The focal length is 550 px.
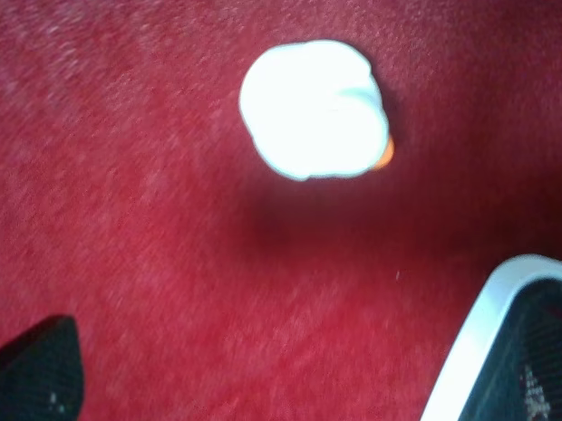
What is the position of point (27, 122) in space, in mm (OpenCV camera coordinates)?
(-91, -31, 199)

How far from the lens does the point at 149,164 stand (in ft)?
0.680

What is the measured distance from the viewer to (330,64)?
0.180 metres

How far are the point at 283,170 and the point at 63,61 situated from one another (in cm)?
8.5

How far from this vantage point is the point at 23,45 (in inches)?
7.55

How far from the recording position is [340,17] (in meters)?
0.195

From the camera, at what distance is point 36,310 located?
0.726 feet

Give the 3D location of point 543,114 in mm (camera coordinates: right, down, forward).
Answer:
(103, -38, 216)

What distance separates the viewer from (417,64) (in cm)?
20.6

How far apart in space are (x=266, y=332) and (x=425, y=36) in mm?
134

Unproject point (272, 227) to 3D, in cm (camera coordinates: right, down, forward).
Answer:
(-0.3, 0.7, 22.0)

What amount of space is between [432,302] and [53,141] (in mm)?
165

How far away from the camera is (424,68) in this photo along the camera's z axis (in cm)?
20.7

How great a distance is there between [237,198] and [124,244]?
48mm

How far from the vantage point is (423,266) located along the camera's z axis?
231 millimetres

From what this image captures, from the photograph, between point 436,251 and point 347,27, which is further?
point 436,251

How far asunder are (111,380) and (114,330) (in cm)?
2.4

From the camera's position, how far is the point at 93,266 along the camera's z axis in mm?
218

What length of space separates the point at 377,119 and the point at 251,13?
0.061m

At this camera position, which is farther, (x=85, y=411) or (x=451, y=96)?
(x=85, y=411)

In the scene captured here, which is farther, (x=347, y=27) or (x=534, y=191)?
(x=534, y=191)
